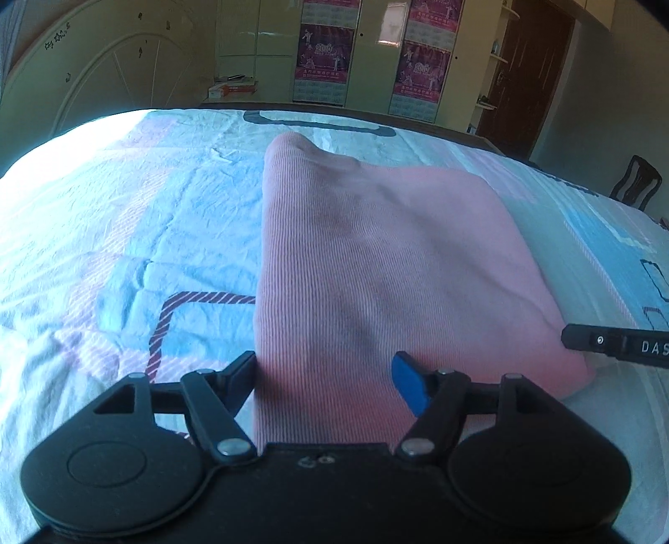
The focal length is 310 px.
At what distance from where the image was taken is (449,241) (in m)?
0.226

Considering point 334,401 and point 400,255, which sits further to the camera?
point 400,255

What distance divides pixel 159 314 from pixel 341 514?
0.189 meters

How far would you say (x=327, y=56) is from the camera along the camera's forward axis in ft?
6.025

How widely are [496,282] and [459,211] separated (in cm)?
8.0

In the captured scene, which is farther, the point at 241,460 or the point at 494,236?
the point at 494,236

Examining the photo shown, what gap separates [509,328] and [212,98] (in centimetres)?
213.8

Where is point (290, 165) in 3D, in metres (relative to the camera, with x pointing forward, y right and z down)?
(0.239, -0.029, -0.095)

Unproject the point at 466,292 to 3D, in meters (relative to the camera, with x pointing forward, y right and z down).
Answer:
(0.195, 0.093, 0.006)

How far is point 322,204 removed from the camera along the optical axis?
8.47 inches

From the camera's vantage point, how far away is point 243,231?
0.888 ft

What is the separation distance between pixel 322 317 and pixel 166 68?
1565 millimetres

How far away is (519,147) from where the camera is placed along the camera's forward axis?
2799mm

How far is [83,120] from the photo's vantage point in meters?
0.625

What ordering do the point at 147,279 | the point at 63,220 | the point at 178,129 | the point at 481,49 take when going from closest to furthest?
the point at 147,279 < the point at 63,220 < the point at 178,129 < the point at 481,49

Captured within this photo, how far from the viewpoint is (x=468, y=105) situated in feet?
6.911

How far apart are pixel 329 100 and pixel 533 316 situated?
7.800ft

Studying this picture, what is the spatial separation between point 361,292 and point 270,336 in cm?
5.7

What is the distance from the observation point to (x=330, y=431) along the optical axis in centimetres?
13.1

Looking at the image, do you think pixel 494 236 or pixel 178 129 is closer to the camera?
pixel 494 236

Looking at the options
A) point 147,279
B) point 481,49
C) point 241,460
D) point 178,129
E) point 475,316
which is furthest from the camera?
point 481,49

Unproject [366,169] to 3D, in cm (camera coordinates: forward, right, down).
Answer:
(28.5, 3.8, -11.0)

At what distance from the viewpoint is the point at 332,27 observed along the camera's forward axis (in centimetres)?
166.7
